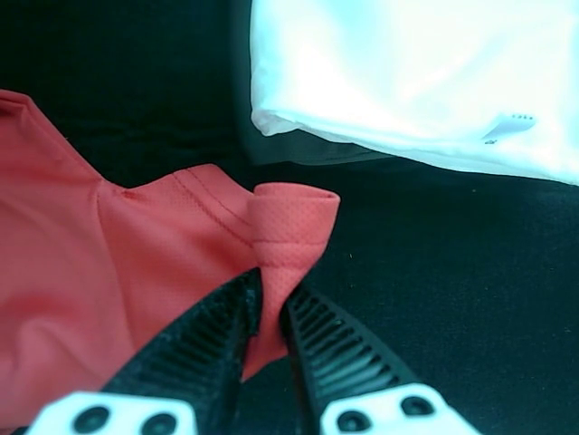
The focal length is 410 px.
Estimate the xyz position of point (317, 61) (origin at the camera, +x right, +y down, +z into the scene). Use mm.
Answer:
(6, -53, 139)

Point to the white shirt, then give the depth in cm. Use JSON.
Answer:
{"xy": [406, 73], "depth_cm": 14.3}

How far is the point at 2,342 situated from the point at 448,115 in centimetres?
18.8

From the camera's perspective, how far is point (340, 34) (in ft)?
0.460

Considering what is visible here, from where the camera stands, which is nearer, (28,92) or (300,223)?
(300,223)

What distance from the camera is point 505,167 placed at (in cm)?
15.8

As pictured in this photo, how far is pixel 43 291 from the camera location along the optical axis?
162 mm

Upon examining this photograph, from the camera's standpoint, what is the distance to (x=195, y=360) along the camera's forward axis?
0.092 metres

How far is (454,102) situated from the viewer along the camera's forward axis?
0.479 feet

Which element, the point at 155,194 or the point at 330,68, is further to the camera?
the point at 155,194

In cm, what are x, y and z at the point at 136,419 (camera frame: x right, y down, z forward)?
(-2.9, 3.5, 7.2)

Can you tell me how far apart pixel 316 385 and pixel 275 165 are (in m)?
0.122

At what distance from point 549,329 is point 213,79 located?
216 millimetres

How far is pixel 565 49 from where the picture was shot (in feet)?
0.494

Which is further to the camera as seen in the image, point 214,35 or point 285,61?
point 214,35

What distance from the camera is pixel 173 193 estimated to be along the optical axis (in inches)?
6.76

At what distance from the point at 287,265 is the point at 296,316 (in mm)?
18

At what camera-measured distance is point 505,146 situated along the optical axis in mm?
152
